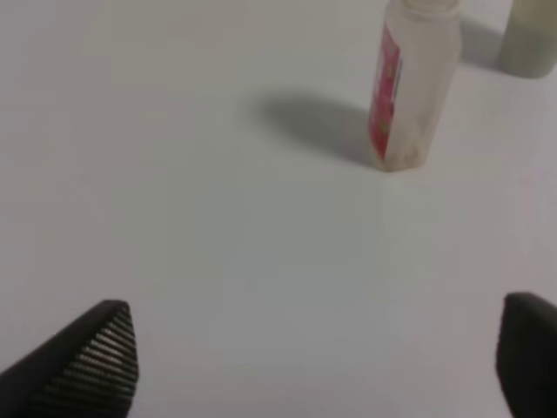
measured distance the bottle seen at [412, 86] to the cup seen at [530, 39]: 0.18 meters.
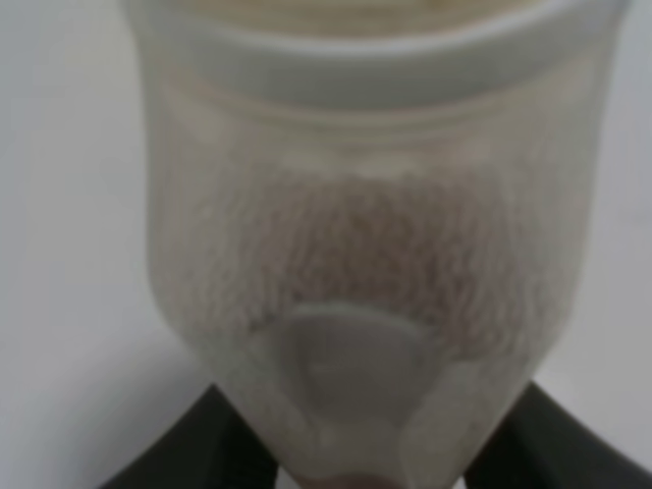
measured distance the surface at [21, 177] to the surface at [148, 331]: 0.09 meters.
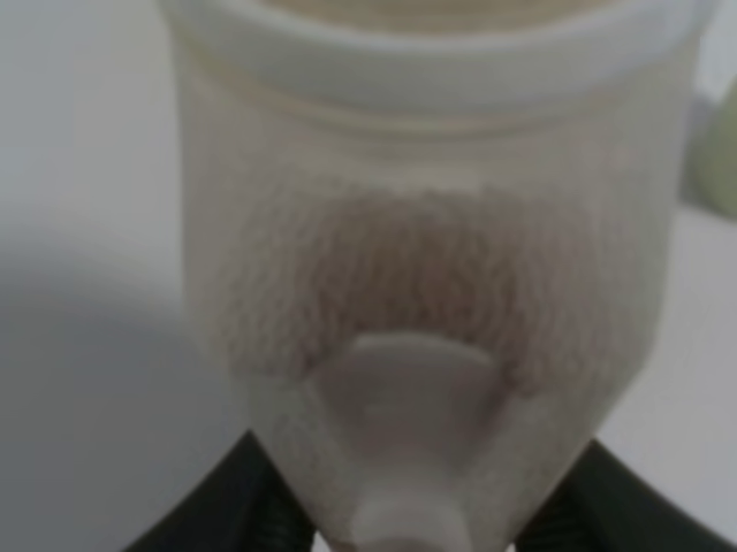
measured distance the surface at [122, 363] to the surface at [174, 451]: 0.03 meters.
